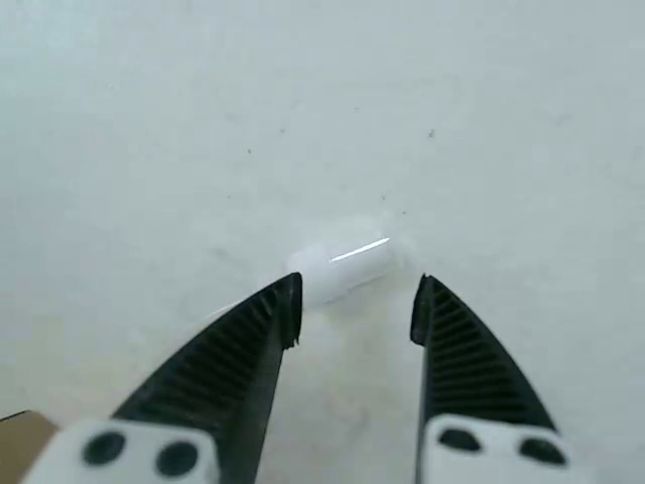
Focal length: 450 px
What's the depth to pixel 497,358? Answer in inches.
3.9 in.
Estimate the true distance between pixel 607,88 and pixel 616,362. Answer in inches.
3.8 in.
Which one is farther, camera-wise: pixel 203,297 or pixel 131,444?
Pixel 203,297.
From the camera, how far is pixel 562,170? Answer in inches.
6.4 in.
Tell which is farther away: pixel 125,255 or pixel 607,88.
Pixel 125,255.
